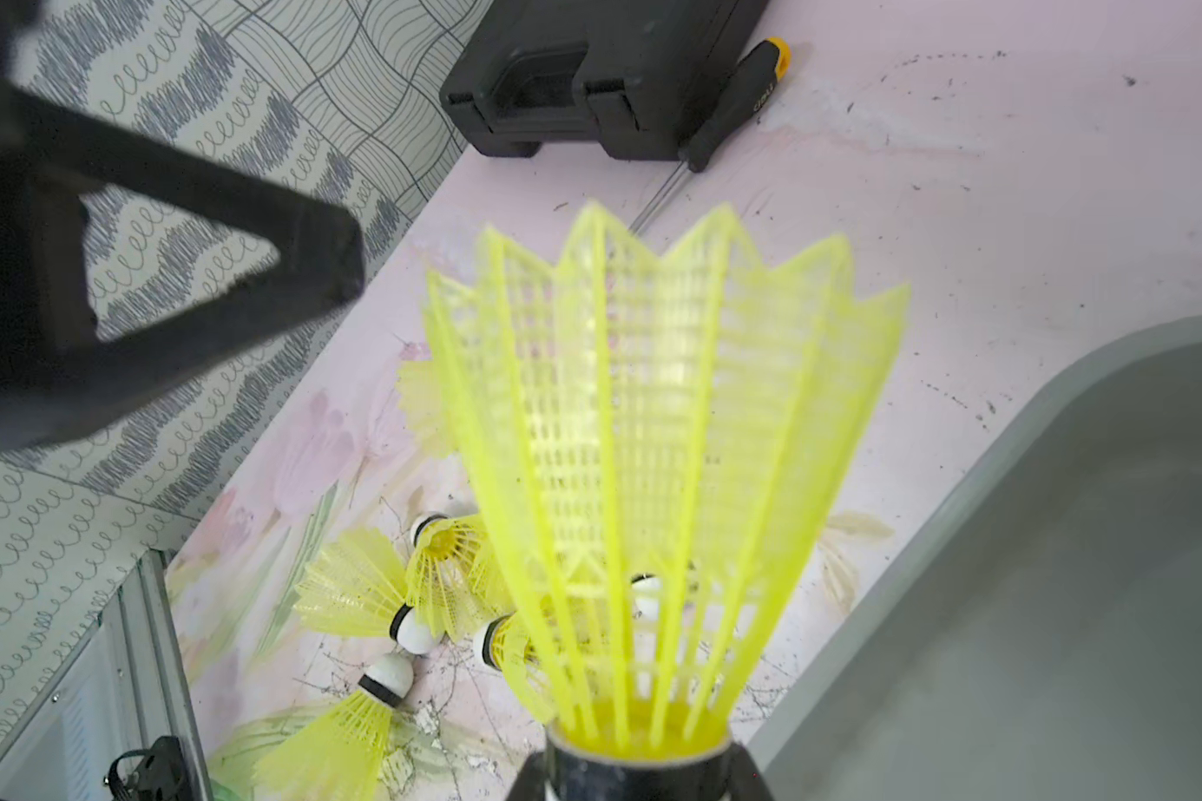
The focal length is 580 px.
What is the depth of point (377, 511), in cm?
41.4
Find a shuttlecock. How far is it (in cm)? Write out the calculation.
Location: (354, 587)
Edges: (322, 632), (405, 580)
Size in the image = sqrt((405 - 322)^2 + (632 - 580)^2) = 98 px
Physical size ≈ 5.4 cm
Depth = focal length * physical size / size in the image = 580 * 5.4 / 98 = 32.0 cm
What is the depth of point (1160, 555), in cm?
19.6
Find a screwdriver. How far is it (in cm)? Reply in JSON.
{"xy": [759, 71], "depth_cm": 35.7}
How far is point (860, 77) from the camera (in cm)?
34.4
